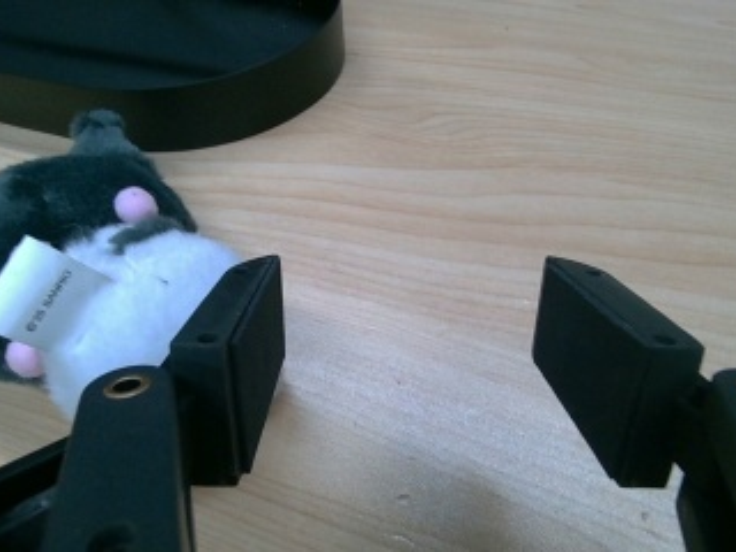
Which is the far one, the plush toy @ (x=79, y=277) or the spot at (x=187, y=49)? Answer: spot at (x=187, y=49)
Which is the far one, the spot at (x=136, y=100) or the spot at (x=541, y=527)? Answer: spot at (x=136, y=100)
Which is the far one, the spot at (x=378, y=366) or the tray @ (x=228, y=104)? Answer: tray @ (x=228, y=104)
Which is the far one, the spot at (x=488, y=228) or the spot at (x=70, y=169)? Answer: spot at (x=488, y=228)
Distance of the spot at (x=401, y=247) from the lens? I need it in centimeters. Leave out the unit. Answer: 17.6
